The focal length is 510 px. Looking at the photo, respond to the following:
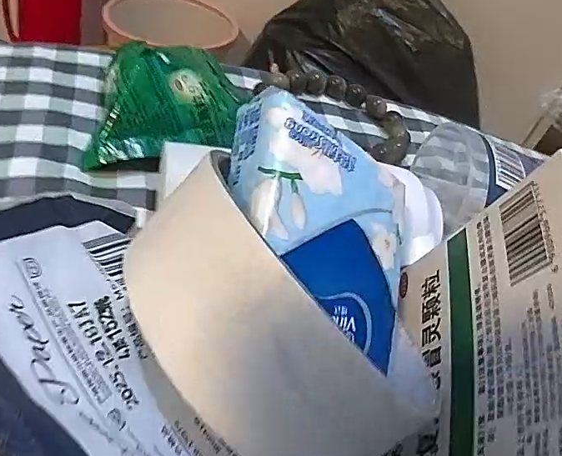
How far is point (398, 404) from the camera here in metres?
0.094

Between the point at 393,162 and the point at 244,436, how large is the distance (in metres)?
0.182

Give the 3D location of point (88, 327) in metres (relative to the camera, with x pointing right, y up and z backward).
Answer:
(-0.034, -0.017, -0.085)

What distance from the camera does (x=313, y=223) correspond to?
115mm

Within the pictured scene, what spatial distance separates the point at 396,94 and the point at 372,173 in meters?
0.641

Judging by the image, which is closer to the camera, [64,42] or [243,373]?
[243,373]

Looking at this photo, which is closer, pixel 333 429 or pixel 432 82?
pixel 333 429

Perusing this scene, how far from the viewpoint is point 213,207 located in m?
0.094

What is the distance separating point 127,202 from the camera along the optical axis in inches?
6.87

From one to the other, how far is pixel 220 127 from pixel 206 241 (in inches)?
4.36

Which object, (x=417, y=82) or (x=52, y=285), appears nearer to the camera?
(x=52, y=285)

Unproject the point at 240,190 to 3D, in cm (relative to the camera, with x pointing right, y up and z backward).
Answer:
(-0.9, 0.8, -11.5)

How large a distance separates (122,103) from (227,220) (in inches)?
4.20

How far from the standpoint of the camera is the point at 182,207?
0.098m

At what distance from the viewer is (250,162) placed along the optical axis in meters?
0.117

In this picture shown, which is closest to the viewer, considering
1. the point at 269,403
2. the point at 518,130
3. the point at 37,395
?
the point at 37,395

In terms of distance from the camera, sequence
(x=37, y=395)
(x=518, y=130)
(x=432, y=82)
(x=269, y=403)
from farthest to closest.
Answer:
1. (x=518, y=130)
2. (x=432, y=82)
3. (x=269, y=403)
4. (x=37, y=395)

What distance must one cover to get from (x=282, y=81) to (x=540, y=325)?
0.592 ft

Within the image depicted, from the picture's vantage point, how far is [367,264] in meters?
0.121

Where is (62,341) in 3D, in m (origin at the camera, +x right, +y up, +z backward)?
(-0.036, -0.019, -0.079)

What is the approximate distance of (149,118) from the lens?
0.181 m

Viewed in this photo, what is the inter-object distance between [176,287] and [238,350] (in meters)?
0.016

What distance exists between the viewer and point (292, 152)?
0.388 ft
